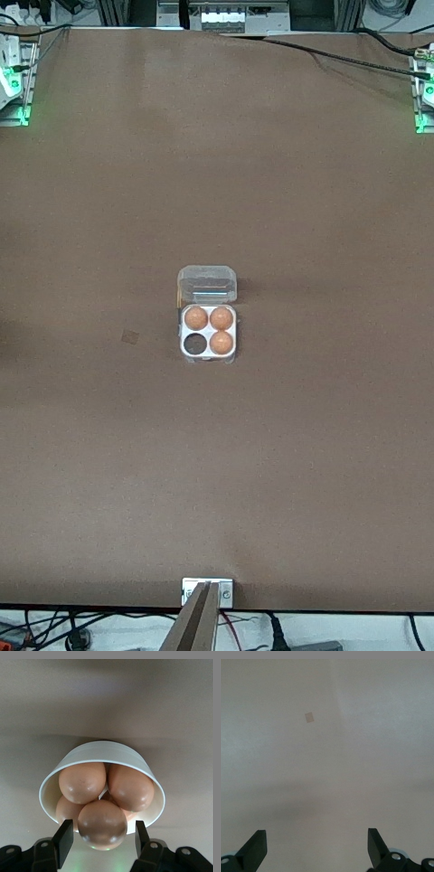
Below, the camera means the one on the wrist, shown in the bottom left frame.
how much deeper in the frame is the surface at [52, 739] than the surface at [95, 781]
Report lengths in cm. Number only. 3.0
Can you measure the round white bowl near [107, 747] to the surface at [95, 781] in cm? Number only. 3.1
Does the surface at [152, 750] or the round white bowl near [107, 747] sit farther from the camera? surface at [152, 750]
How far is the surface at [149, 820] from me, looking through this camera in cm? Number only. 18.1
